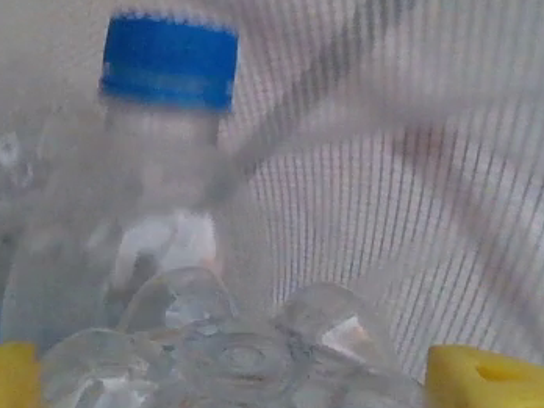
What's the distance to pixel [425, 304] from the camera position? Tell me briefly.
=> 18.1 centimetres from the camera.
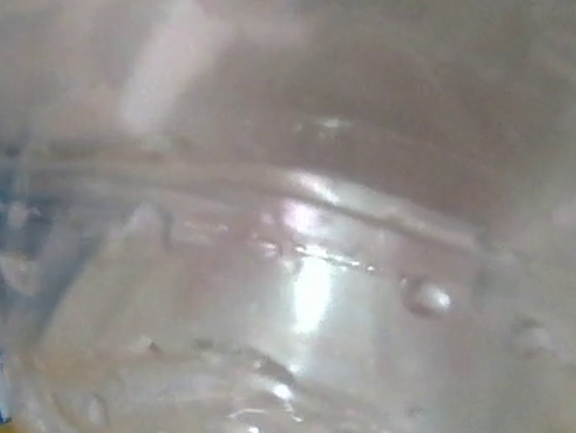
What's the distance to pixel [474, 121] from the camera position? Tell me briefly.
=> 10.6 centimetres from the camera.
